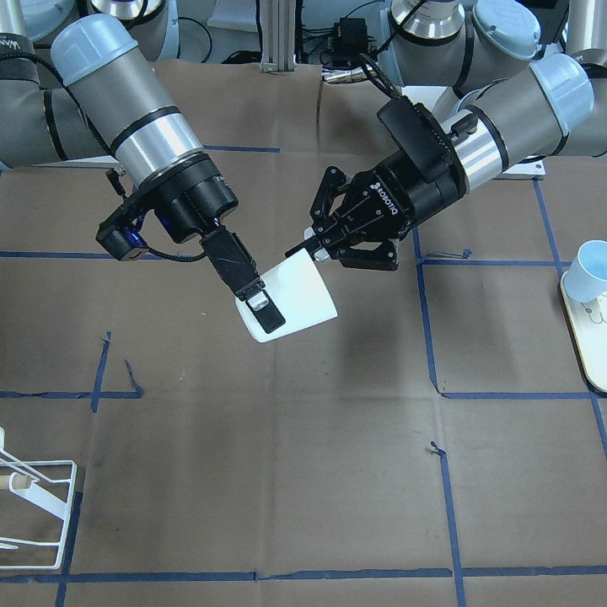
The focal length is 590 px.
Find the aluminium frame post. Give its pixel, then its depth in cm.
(279, 18), 109.4 cm
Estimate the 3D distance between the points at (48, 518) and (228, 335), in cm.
33.9
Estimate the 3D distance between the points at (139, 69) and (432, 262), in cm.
58.9
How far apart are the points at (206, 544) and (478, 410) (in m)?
0.42
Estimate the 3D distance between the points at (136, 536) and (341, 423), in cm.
30.6
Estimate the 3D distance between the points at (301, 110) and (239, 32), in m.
1.37
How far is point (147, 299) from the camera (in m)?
0.92
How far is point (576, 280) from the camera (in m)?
0.92
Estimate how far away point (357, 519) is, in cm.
77.1
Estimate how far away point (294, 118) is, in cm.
113.3
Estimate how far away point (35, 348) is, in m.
0.87
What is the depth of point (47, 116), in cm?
60.9
